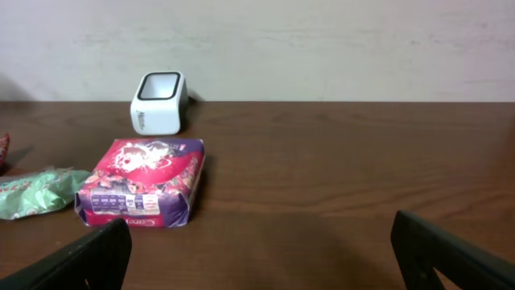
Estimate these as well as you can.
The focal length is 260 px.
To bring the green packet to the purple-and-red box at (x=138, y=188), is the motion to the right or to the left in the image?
right
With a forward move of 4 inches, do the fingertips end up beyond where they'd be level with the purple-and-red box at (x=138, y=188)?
no
